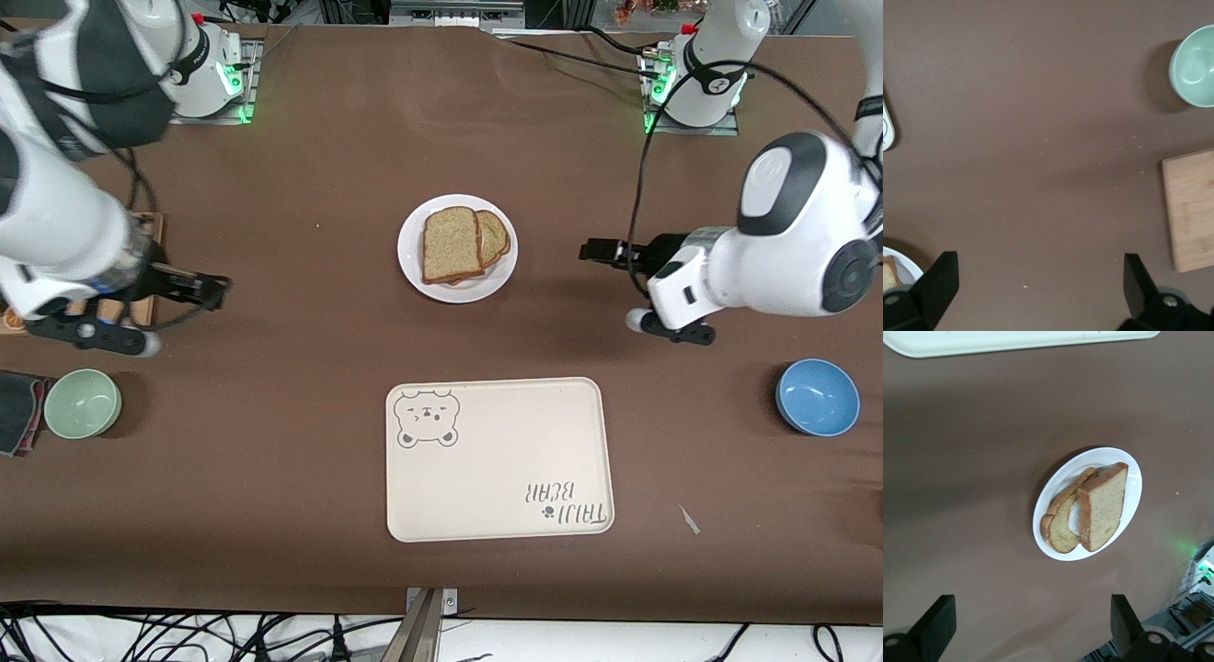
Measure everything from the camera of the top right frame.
Query: If the gripper were to line up with the green bowl at pixel <1210, 65>, would it shift left or right?
Result: right
Query: How should the TCP move vertically in its camera image, up or down, to point straight at the green bowl at pixel <1210, 65>?
Result: up
Query: What distance separates the green bowl at pixel <1210, 65> from the camera?
Result: about 0.461 metres
